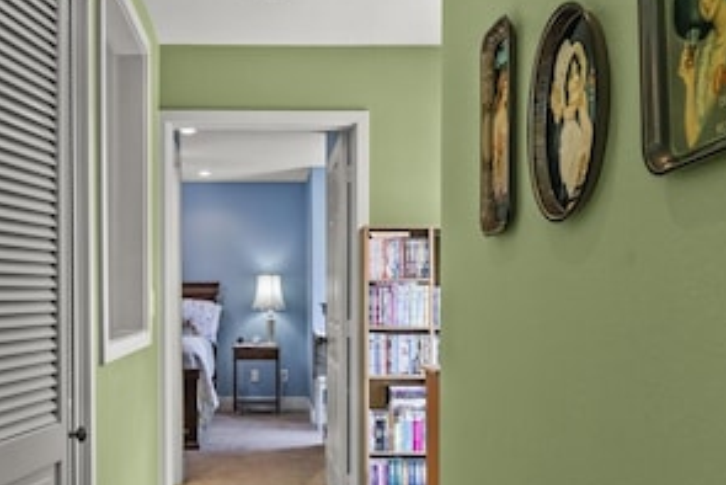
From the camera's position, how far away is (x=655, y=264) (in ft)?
4.34

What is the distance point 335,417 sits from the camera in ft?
15.7

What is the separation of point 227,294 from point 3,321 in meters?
7.16

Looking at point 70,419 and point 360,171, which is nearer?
point 70,419

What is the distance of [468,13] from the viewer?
8.08 feet

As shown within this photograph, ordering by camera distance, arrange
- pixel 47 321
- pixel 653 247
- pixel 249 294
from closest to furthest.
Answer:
pixel 653 247 < pixel 47 321 < pixel 249 294

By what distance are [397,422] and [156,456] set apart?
1.14 metres

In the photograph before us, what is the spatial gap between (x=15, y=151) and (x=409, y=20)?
2684mm

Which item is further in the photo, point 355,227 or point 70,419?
point 355,227

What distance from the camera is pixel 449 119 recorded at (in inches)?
104

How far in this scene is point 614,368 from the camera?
57.1 inches

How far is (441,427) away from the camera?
276 cm

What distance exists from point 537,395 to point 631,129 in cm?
62

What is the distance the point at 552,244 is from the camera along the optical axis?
177 cm

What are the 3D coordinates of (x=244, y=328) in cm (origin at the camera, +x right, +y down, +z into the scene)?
(-118, 86, 870)

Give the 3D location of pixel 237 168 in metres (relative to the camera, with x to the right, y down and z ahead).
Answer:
(-1.11, -0.64, 7.70)

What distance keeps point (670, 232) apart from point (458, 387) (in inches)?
50.9

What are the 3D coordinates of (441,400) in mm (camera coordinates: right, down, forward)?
(234, 485, 2743)

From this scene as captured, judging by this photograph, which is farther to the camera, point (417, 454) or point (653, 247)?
point (417, 454)

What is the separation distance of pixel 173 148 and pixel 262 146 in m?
2.08

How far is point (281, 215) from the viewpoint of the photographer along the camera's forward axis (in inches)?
351

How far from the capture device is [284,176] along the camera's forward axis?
845cm

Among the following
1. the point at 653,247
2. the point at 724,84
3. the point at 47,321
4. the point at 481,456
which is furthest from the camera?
the point at 481,456
